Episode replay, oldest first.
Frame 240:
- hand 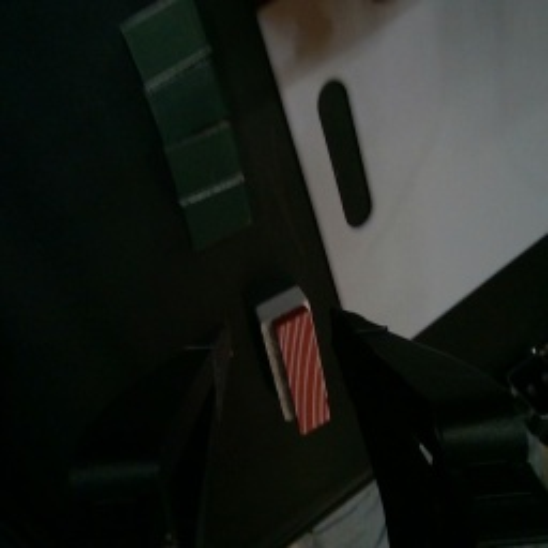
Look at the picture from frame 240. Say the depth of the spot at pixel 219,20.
188 millimeters
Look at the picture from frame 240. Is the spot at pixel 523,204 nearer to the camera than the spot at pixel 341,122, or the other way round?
the spot at pixel 341,122
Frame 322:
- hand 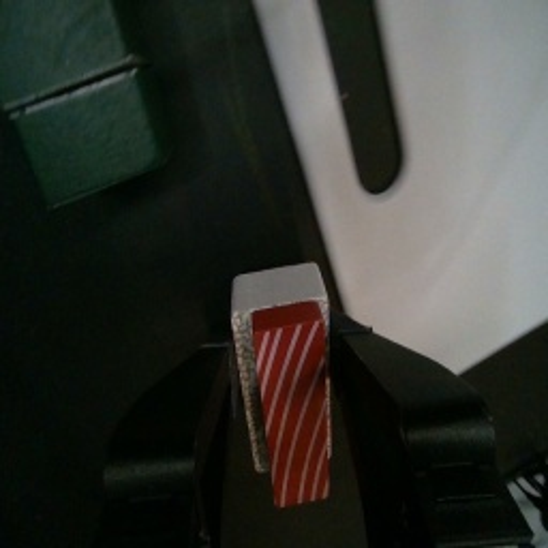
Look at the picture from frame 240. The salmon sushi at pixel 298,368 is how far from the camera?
236 millimeters
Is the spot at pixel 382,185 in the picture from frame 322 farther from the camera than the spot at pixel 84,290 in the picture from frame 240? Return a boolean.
false
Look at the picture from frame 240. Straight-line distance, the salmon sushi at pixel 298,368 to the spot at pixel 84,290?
147 millimeters
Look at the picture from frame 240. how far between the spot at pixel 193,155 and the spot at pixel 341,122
105 millimeters
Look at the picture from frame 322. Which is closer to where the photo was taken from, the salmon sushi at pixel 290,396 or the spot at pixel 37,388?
the salmon sushi at pixel 290,396
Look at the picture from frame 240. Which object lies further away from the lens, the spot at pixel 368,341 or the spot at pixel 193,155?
the spot at pixel 193,155
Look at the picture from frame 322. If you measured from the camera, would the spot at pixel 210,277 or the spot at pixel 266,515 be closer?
the spot at pixel 210,277
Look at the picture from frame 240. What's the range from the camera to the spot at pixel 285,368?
236 millimeters
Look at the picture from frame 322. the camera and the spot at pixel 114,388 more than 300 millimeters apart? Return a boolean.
false
